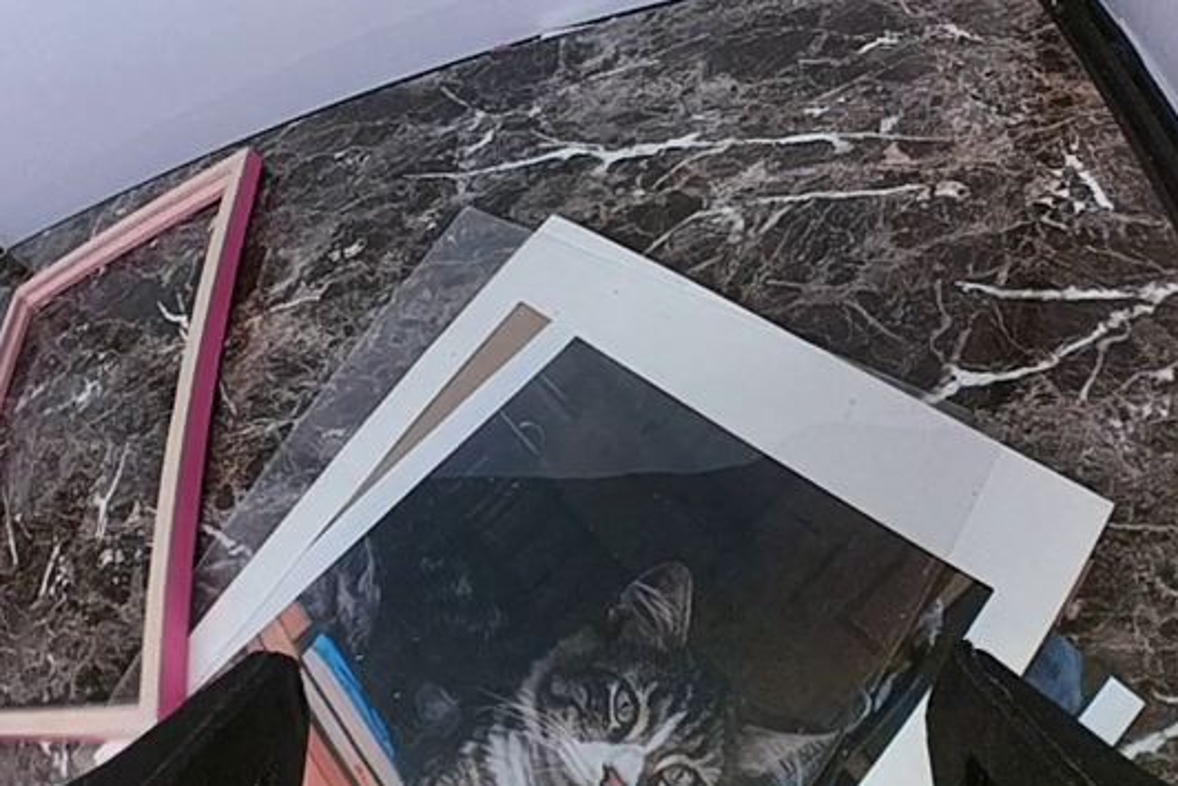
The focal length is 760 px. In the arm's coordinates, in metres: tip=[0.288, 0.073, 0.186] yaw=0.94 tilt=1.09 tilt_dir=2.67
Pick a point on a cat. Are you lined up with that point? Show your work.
Cat: pixel (623, 749)
Where the gripper would land if lowered straight down: (769, 753)
Error right in the image ≈ -0.053 m
Error up in the image ≈ 0.005 m
Image right, in the arm's axes = (cos(yaw), sin(yaw)) = (cos(0.94), sin(0.94)) = (0.590, 0.808)
Image up, in the arm's axes = (-sin(yaw), cos(yaw)) = (-0.808, 0.590)
Move = error right × image right + error up × image up = -0.053 × (0.590, 0.808) + 0.005 × (-0.808, 0.590) = (-0.035, -0.040) m
Goal = tip + move = (0.288, 0.073) + (-0.035, -0.040) = (0.253, 0.033) m
Length of the move = √((-0.035)² + (-0.040)²) = 0.053 m
Lined up (within 0.02 m)? 0.053 ≥ 0.02, so no
